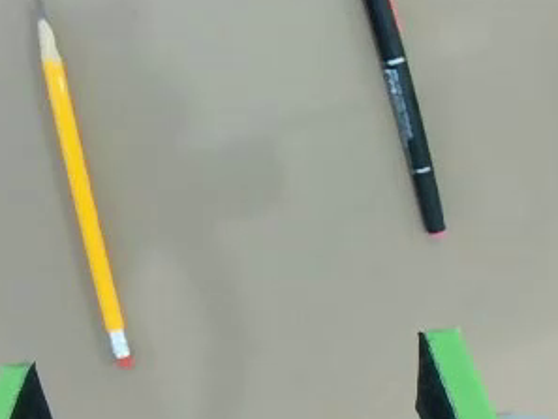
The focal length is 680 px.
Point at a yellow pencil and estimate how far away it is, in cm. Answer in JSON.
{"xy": [53, 64], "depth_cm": 26.6}
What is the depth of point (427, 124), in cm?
31.2
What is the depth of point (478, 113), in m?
0.32
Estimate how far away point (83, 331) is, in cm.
29.2
